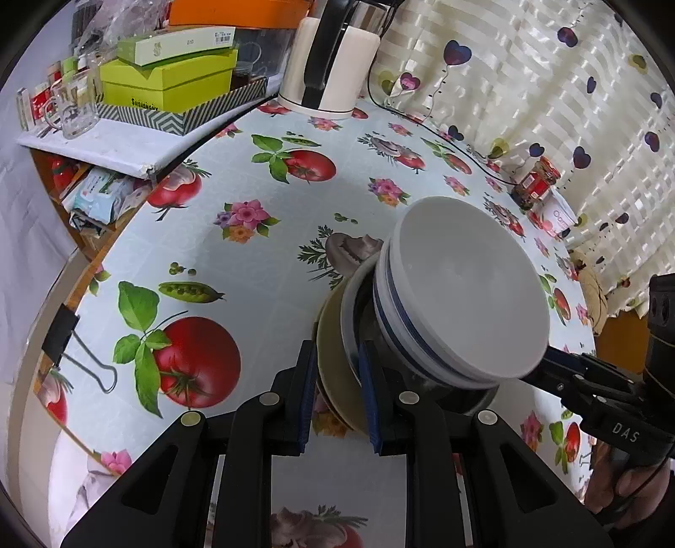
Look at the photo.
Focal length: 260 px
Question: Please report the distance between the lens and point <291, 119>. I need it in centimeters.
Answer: 35.3 centimeters

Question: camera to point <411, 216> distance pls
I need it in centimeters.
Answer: 12.5 centimeters

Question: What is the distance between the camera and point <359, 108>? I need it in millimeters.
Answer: 462 millimeters

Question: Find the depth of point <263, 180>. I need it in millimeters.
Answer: 263 millimeters

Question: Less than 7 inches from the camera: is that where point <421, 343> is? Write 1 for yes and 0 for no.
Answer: 1

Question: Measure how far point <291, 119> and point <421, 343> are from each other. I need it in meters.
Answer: 0.395 meters

